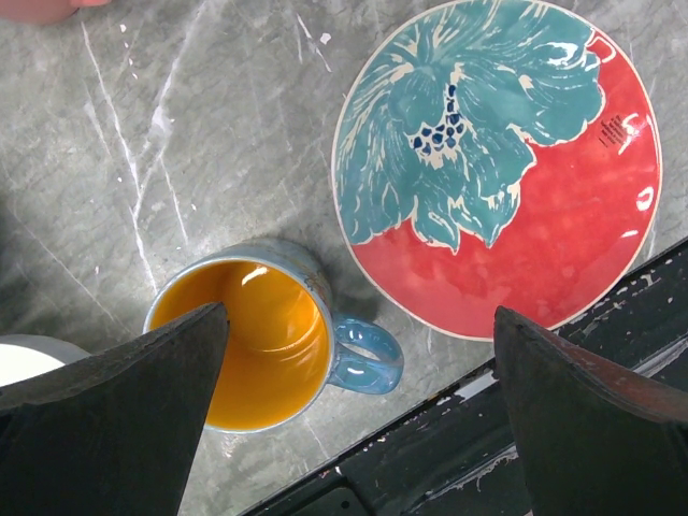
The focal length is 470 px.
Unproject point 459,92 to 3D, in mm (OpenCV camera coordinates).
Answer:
(75, -106, 295)

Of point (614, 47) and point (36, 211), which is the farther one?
point (36, 211)

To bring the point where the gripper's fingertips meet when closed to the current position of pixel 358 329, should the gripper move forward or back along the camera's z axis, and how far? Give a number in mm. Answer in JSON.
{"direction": "forward", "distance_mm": 142}

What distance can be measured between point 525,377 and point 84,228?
0.303m

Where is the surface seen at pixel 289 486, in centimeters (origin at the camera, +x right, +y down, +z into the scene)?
(-4.0, 16.9, 34.5)

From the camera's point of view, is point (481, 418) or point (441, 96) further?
point (481, 418)

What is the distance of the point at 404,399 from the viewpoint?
0.341 metres

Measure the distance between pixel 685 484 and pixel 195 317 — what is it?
4.43 inches

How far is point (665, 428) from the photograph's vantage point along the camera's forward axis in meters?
0.057

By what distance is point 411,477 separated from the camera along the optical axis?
0.346 metres

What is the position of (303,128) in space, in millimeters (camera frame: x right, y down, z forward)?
(-26, -87, 316)

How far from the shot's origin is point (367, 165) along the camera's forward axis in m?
0.292

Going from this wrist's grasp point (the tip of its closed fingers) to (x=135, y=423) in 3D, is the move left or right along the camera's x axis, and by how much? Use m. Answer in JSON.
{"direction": "left", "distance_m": 0.047}

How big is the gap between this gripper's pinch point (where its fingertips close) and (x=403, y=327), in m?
0.193

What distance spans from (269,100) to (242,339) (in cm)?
16.1

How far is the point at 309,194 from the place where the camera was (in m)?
0.321

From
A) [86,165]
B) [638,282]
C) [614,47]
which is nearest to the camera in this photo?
[614,47]

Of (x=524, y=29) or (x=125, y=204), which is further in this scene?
(x=125, y=204)

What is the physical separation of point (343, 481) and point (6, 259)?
0.277 m

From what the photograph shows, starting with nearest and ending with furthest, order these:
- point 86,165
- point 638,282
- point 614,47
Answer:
point 614,47 → point 86,165 → point 638,282

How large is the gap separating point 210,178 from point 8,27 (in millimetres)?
151

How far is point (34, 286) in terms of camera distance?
32.2cm

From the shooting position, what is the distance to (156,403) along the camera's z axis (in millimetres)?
105

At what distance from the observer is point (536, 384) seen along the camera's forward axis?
0.342 ft

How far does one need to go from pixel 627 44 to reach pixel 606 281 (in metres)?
0.172

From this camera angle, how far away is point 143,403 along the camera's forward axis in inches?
3.93

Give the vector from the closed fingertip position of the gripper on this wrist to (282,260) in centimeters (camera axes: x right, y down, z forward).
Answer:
(-3.4, -1.7, 7.5)
